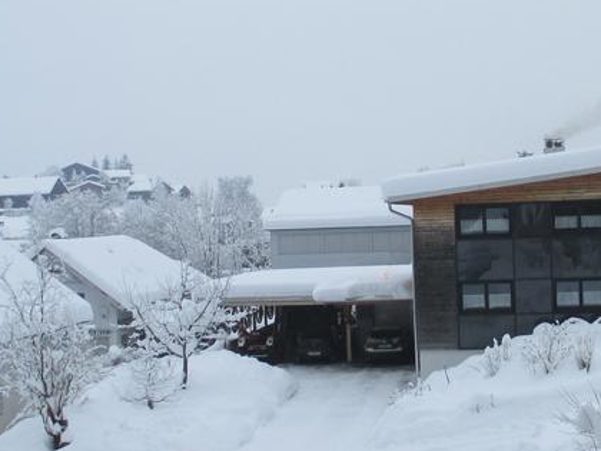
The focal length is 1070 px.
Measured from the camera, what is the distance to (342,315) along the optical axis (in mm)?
37566

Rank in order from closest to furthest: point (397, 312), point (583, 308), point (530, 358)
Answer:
1. point (530, 358)
2. point (583, 308)
3. point (397, 312)

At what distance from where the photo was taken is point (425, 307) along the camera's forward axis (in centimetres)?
3052

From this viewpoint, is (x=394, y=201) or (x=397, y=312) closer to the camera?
(x=394, y=201)

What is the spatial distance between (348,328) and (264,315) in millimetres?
3850

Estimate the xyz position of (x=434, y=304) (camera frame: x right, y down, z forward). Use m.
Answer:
(3.85, 2.27, 30.47)

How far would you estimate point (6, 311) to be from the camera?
2849 cm

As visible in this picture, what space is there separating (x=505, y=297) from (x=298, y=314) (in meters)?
11.1

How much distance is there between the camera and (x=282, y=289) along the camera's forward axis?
120 feet

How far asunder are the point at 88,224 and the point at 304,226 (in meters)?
29.0

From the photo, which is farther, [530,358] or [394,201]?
[394,201]

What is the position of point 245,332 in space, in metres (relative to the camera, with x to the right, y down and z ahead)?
(-1.93, 3.80, 37.60)

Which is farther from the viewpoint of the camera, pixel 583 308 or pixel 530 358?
pixel 583 308

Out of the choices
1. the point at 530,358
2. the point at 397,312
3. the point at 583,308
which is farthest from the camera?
the point at 397,312

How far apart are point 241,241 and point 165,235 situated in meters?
6.87

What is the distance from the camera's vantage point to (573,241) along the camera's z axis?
30.0 m

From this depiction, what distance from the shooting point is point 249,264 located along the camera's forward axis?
63.3 m

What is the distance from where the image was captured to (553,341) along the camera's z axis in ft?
81.9

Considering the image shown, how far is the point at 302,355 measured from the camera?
3777 cm

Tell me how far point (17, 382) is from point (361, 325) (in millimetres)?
15036

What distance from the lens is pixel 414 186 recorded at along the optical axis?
1201 inches

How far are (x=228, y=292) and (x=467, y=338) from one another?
968 centimetres

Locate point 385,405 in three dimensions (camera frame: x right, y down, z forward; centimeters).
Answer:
(225, 476, 2784)
